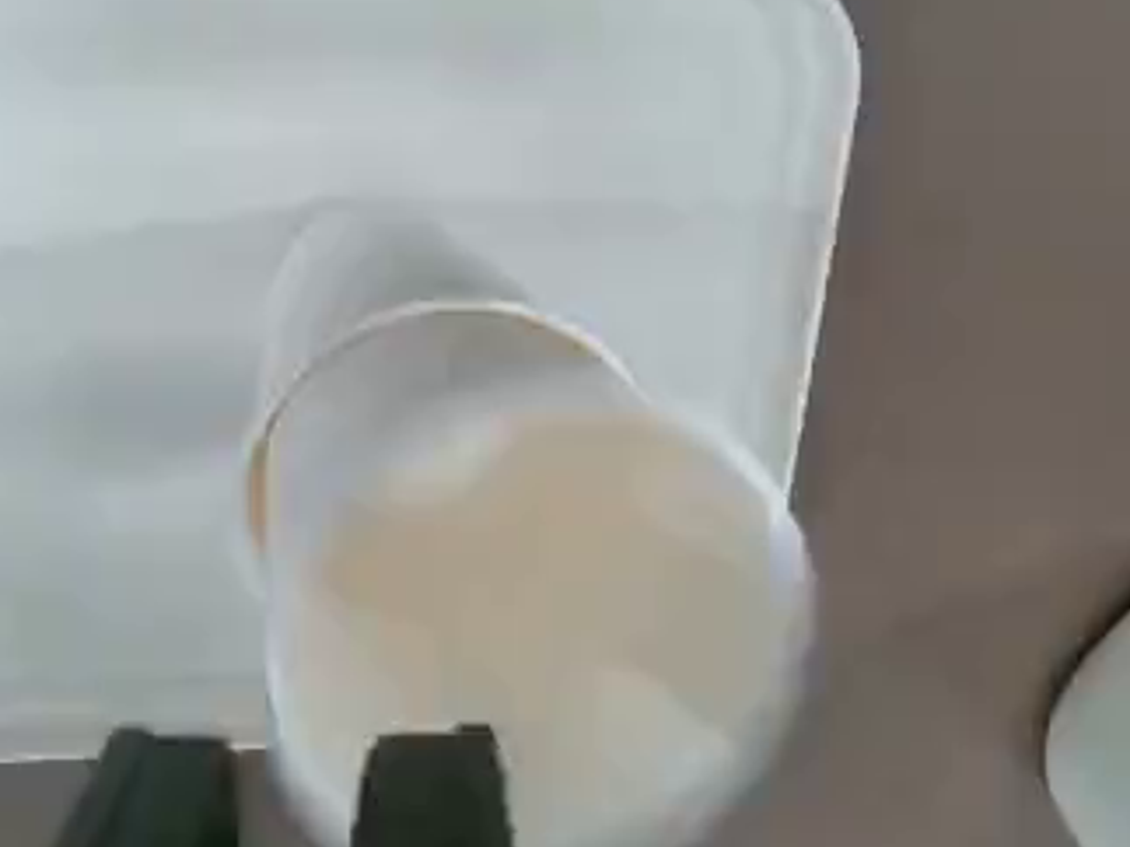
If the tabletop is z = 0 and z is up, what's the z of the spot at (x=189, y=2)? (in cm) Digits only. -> 0.0
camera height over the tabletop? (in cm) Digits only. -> 31.9
